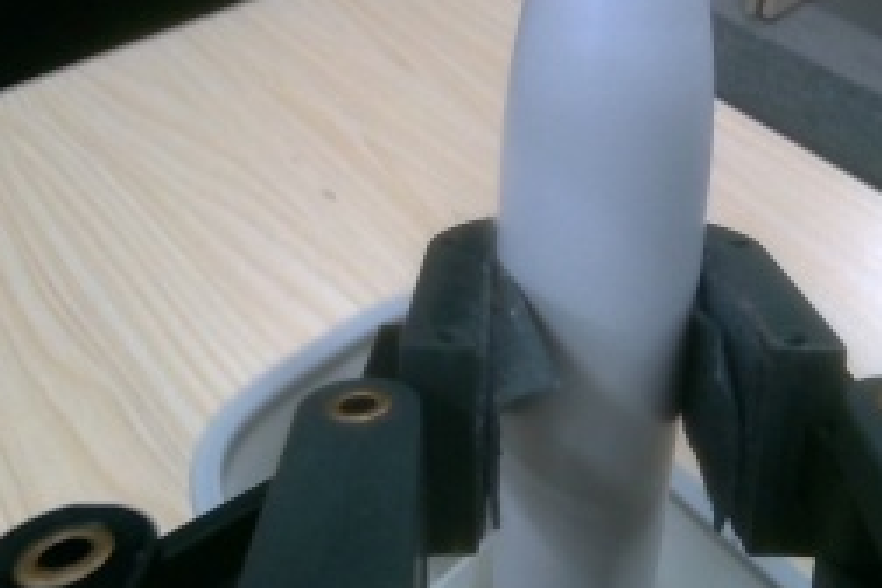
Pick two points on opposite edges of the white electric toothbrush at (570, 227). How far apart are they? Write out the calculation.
True span ≈ 2.3 cm
Edge pixels: (498, 222), (700, 238)
Span in the image = √((700 - 498)² + (238 - 222)²) = 203 px
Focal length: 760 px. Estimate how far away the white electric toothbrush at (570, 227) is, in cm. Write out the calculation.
Distance = focal length · true span / span in the image = 760 · 2.3 / 203 = 8.6 cm
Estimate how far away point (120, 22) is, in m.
0.520
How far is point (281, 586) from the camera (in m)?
0.050
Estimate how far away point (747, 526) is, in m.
0.078
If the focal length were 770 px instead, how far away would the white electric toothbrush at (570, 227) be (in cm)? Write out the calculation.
Distance = focal length · true span / span in the image = 770 · 2.3 / 203 = 8.7 cm
